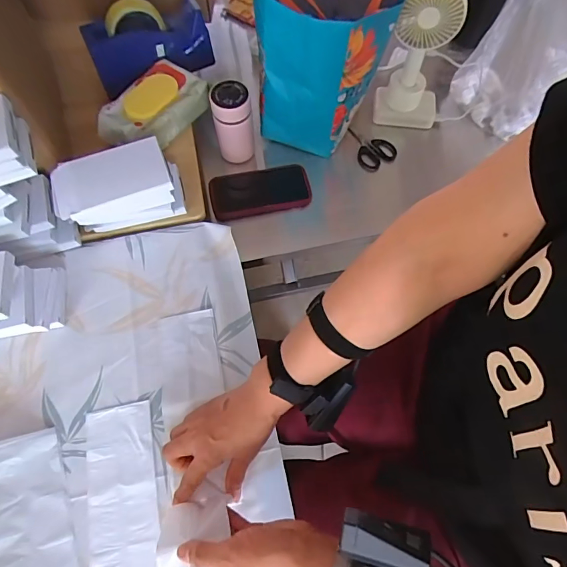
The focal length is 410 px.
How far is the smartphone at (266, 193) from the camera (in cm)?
70.9
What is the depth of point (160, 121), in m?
0.648
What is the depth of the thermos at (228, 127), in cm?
69.9
